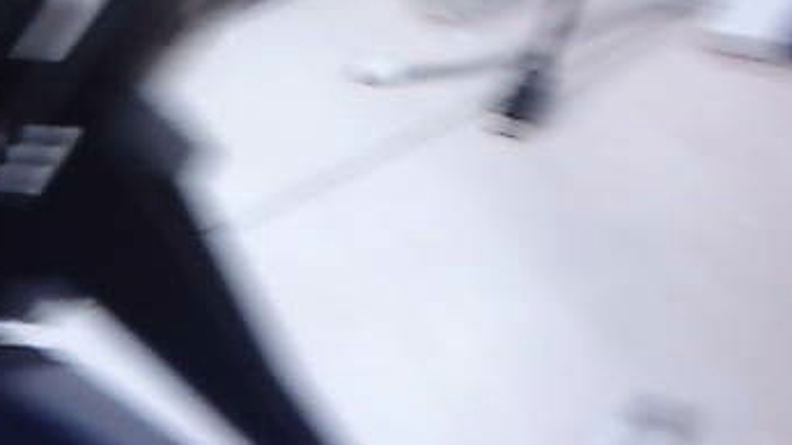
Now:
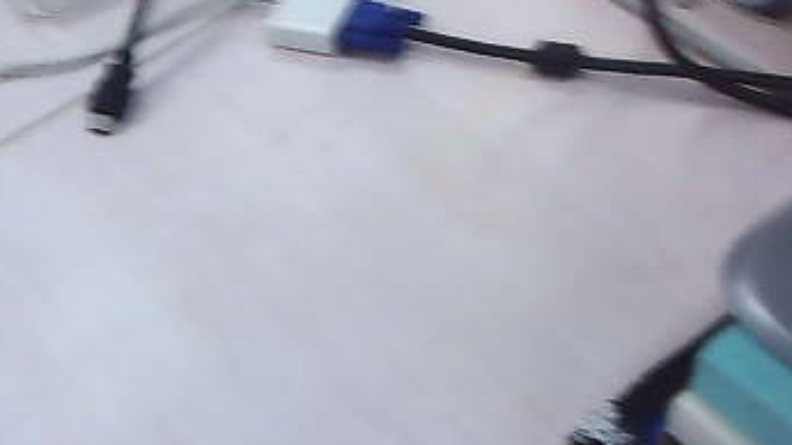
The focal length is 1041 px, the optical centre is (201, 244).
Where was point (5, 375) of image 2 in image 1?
[406, 367]
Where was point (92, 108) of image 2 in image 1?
[506, 111]
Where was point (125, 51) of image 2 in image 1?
[542, 55]
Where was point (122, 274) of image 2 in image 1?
[532, 279]
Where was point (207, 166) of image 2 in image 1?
[630, 174]
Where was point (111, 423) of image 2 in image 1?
[517, 428]
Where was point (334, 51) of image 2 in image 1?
[782, 58]
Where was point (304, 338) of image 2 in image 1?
[743, 364]
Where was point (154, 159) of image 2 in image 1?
[569, 165]
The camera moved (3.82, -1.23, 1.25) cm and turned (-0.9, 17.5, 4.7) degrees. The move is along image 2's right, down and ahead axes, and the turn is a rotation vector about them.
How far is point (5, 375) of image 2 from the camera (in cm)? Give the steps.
Same point in image 1: (406, 367)
Lens distortion: small
Without the rotation = (406, 367) rotated by (0.9, -17.5, -4.7) degrees = (94, 345)
Parallax in x = 94 - 5 = 89 px
Pixels from centre = 94 - 201 = -107 px
Depth = (focal length · move right - pixels from centre · move ahead) / parallax = (1041 · 3.82 - (-107) · 1.25) / 89 = (3976.62 - (-133.75)) / 89 = 4110.37 / 89 = 46.2 cm
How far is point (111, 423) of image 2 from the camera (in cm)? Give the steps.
Same point in image 1: (517, 428)
Lens distortion: small
Without the rotation = (517, 428) rotated by (0.9, -17.5, -4.7) degrees = (202, 391)
Parallax in x = 202 - 111 = 91 px
Pixels from centre = 202 - 201 = 1 px
Depth = (focal length · move right - pixels from centre · move ahead) / parallax = (1041 · 3.82 - 1 · 1.25) / 91 = (3976.62 - 1.25) / 91 = 3975.37 / 91 = 43.7 cm
